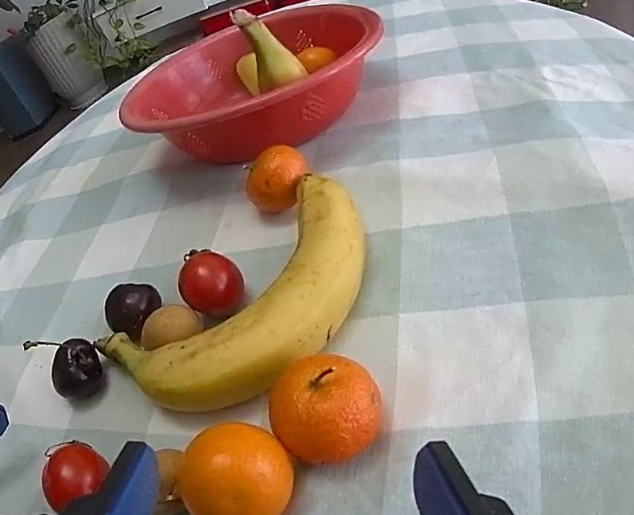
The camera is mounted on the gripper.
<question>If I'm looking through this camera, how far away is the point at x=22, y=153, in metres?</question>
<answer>2.17 m.</answer>
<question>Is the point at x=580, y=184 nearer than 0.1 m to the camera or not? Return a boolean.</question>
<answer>False</answer>
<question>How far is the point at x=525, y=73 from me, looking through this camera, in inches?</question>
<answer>Looks like 12 in.</answer>
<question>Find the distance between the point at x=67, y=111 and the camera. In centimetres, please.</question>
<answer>232 cm from the camera.</answer>
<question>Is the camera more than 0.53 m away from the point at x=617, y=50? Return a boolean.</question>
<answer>False</answer>
